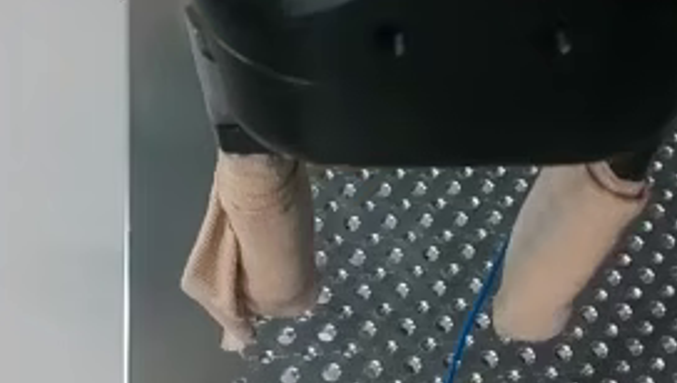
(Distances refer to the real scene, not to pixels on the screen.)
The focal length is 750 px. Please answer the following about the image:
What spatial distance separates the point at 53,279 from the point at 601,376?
27.5 centimetres

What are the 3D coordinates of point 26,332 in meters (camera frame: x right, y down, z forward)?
(-0.144, 0.065, 0.353)

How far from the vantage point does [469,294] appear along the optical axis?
38.7 cm

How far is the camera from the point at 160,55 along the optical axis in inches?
17.26

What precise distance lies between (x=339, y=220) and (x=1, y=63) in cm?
21.1

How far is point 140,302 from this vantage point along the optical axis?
363 mm

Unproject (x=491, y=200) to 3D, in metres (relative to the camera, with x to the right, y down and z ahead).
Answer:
(0.086, 0.005, 0.419)

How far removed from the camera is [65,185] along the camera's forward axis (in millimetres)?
404

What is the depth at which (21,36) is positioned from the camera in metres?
0.450

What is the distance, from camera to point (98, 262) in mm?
380

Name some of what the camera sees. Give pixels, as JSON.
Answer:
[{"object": "blue cable", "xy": [459, 354]}]

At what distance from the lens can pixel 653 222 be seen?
0.428 metres

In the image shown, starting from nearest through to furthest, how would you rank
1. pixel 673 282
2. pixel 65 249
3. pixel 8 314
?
pixel 8 314, pixel 65 249, pixel 673 282

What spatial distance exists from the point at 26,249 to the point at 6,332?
43 mm

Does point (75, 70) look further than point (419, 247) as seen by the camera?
Yes

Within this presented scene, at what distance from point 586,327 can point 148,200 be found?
9.27 inches

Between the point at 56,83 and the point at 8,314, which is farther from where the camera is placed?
the point at 56,83

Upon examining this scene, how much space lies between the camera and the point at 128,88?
1.390 feet
